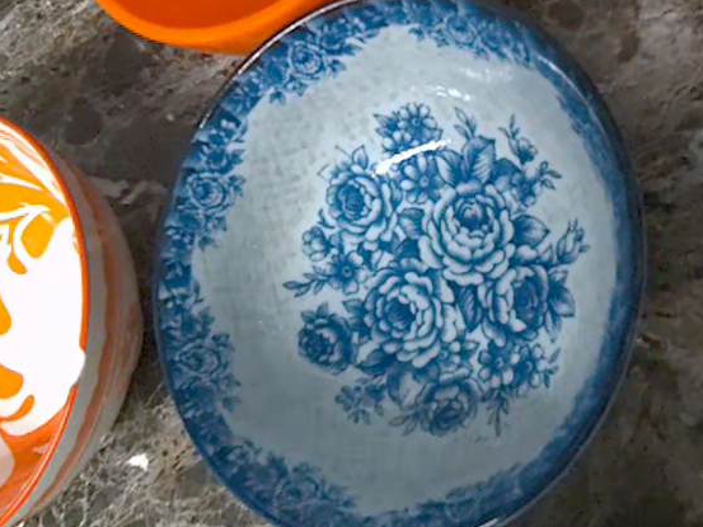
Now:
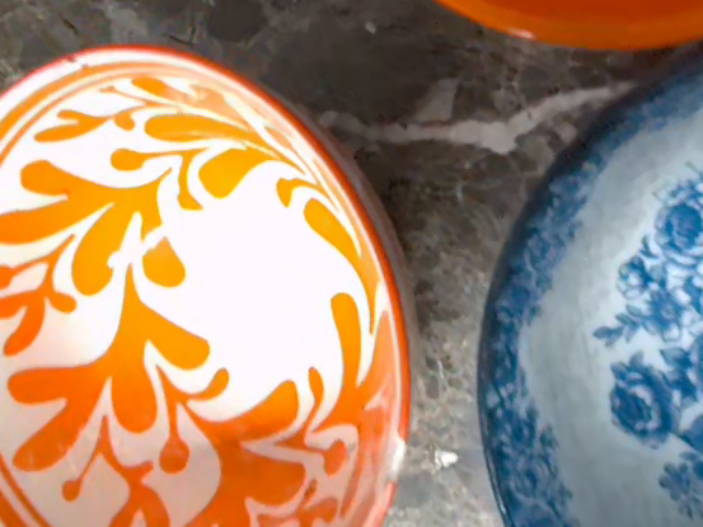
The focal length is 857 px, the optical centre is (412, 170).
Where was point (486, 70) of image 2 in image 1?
hidden
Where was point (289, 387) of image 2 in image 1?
hidden
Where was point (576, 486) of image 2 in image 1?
[247, 382]
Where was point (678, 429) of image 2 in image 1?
[355, 361]
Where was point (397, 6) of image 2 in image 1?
[187, 100]
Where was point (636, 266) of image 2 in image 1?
[317, 234]
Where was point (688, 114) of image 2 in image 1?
[302, 92]
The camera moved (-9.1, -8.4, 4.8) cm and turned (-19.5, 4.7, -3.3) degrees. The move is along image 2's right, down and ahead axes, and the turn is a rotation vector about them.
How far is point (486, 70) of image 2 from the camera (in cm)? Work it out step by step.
In image 1: hidden, so can't triangulate
Estimated depth ≈ 20.5 cm
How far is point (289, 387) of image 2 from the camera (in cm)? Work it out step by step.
In image 1: hidden, so can't triangulate
Estimated depth ≈ 21.2 cm
